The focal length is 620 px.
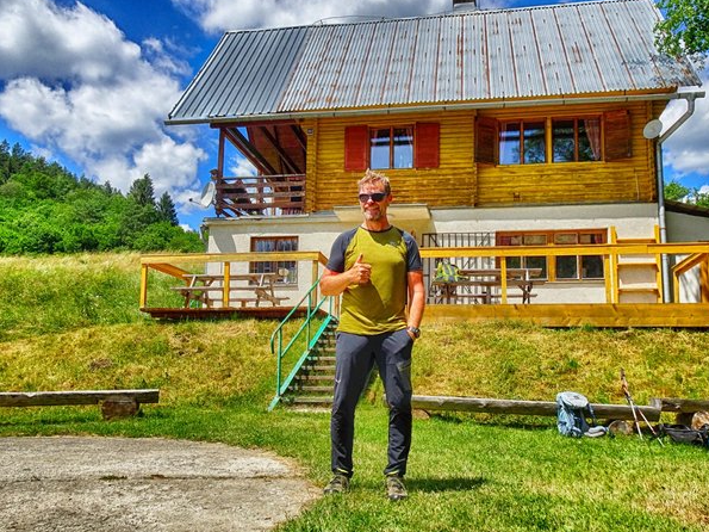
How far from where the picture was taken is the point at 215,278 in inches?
544

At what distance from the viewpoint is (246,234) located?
1683 cm

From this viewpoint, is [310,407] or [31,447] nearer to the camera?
[31,447]

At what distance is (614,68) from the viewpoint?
15704 mm

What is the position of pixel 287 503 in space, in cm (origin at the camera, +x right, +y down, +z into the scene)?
(-39, 138, 362)

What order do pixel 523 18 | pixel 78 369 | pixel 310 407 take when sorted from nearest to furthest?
pixel 310 407, pixel 78 369, pixel 523 18

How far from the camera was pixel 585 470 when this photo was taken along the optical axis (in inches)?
194

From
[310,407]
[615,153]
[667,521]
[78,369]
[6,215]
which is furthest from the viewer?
[6,215]

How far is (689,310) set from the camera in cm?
1099

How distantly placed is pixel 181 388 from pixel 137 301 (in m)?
8.17

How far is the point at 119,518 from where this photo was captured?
317 cm

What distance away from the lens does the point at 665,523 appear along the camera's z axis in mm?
3268

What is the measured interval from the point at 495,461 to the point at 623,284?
33.8 ft

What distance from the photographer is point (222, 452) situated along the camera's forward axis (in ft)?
19.5

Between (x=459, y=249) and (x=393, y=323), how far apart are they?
28.4 ft

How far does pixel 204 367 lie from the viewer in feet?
36.4

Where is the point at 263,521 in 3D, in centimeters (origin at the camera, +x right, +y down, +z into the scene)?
(-46, 130, 319)

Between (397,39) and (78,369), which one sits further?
(397,39)

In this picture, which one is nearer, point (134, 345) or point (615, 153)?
point (134, 345)

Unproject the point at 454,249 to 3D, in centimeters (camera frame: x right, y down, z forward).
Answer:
(203, -33, 1251)

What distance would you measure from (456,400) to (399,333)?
4450 millimetres

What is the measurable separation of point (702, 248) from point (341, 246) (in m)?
9.47

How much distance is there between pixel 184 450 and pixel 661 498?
4.17 metres
